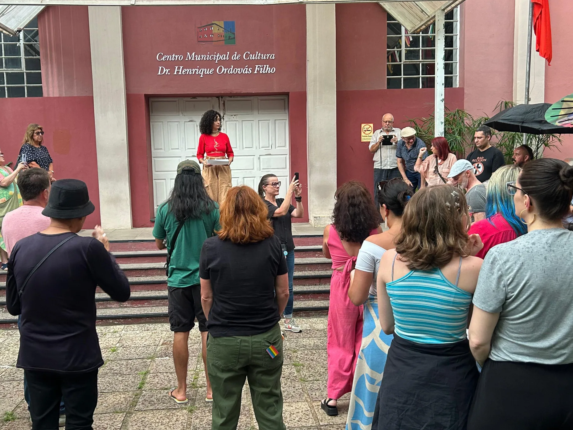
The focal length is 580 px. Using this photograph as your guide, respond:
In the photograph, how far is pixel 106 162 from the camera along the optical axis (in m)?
10.4

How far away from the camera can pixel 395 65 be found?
11141mm

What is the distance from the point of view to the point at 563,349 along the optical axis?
226 cm

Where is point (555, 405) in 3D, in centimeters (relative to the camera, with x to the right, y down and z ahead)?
(103, 73, 225)

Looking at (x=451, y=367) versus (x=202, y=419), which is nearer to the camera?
(x=451, y=367)

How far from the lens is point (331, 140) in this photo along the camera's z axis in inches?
419

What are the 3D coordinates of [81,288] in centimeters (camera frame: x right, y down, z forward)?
(-107, 38, 301)

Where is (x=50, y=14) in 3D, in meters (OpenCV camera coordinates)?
(-4.22, -3.57, 10.36)

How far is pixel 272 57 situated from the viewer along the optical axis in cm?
1069

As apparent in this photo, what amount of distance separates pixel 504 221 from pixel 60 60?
30.4 feet

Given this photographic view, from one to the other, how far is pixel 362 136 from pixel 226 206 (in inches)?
314

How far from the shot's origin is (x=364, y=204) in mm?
3821

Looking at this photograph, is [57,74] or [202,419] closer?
[202,419]

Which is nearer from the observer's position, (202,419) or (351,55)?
(202,419)

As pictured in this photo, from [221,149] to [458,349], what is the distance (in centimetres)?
681

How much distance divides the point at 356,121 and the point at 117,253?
4.99 metres

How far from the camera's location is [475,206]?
173 inches

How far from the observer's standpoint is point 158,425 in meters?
4.38

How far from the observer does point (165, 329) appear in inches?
278

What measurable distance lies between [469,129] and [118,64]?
248 inches

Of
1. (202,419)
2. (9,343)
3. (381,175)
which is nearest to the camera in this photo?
(202,419)

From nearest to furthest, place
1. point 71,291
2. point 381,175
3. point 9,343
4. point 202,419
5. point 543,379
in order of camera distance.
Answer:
1. point 543,379
2. point 71,291
3. point 202,419
4. point 9,343
5. point 381,175

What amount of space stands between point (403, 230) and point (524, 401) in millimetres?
822
